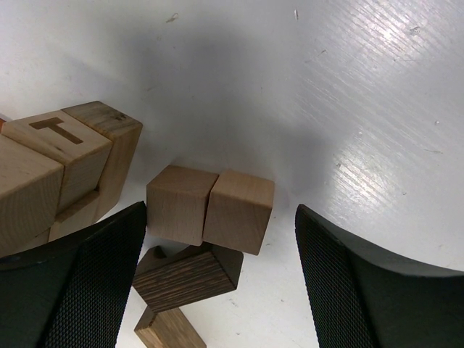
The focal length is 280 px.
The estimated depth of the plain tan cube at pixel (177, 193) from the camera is 5 inches.
